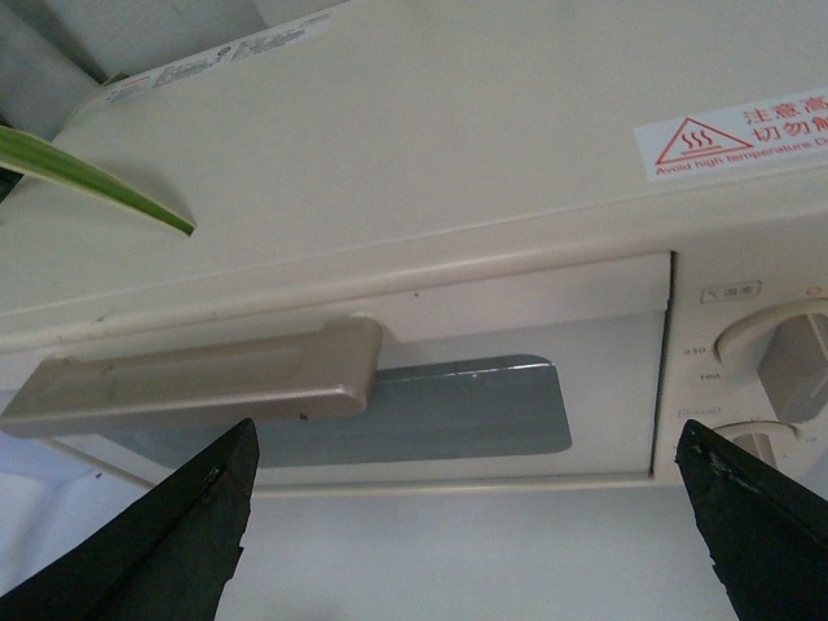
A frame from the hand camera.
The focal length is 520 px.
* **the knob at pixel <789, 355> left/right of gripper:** right
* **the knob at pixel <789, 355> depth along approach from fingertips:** 3.5 centimetres
